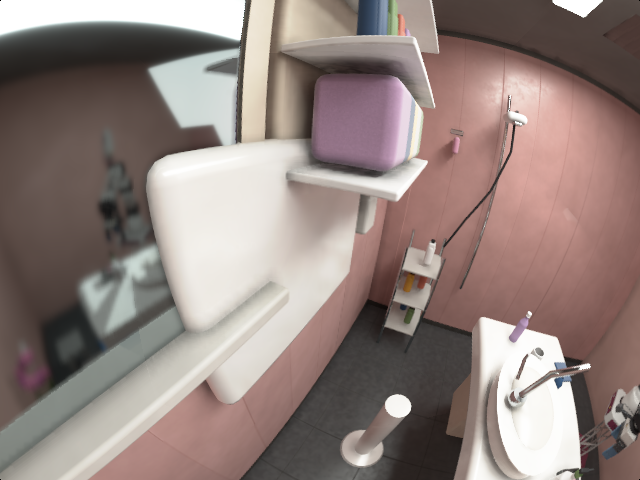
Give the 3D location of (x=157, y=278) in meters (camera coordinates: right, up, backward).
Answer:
(-0.233, -0.055, -0.288)

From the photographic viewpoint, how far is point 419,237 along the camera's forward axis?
187.2 cm

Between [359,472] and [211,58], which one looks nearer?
[211,58]

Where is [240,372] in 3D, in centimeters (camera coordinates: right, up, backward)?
(-18.8, -31.2, -48.7)

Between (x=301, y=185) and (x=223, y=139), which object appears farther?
(x=301, y=185)

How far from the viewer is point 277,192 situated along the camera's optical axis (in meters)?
0.450

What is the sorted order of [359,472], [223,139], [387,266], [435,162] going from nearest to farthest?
1. [223,139]
2. [359,472]
3. [435,162]
4. [387,266]

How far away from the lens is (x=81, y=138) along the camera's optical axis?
0.478 ft

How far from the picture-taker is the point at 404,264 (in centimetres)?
159.2

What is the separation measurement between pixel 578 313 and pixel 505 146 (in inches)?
69.41

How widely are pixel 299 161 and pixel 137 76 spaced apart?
0.354m

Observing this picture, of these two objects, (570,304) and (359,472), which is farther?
(570,304)

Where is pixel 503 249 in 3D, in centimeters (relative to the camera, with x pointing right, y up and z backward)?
(146.6, -7.6, -153.4)

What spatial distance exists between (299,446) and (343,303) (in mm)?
991

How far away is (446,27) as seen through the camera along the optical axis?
1.062 metres

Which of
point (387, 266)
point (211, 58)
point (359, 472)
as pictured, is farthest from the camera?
point (387, 266)

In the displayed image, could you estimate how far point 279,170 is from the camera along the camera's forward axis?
0.436 metres

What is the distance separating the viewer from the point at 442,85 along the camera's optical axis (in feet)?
4.354

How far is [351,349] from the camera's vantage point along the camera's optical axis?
1848mm

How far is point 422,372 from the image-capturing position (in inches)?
63.68

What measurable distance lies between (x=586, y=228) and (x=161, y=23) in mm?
2496

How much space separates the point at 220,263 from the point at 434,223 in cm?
177.4

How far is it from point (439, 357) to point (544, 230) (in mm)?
1379
